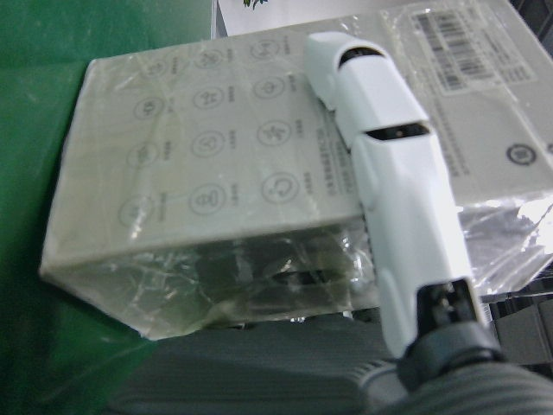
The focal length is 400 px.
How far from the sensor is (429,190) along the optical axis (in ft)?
0.26

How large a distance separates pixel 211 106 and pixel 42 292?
71mm

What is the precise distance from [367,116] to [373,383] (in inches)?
2.16

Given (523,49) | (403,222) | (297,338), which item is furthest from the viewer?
(523,49)

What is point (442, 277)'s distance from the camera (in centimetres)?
7.3

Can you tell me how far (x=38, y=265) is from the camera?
0.356ft

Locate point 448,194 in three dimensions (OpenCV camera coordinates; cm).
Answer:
(3.4, -0.3, 7.9)

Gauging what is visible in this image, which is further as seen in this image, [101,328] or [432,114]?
[101,328]

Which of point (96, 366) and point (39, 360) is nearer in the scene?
point (39, 360)

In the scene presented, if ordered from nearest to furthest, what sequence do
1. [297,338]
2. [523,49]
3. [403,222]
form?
[403,222] → [297,338] → [523,49]

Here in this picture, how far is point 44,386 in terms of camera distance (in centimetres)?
11.1

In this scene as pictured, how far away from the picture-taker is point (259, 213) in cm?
9.8

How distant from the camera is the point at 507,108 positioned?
0.11 m

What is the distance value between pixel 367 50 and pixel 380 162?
32 millimetres

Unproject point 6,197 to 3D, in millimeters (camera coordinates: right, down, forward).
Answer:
(-68, -3, 100)

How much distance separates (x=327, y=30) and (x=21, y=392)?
0.14 meters

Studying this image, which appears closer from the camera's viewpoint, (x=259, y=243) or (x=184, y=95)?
(x=259, y=243)

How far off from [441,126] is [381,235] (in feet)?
0.15

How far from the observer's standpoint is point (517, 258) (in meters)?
0.12

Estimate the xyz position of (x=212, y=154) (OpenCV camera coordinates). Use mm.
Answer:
(-18, -15, 110)

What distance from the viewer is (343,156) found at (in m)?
0.10

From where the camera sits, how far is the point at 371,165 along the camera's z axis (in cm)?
8.5
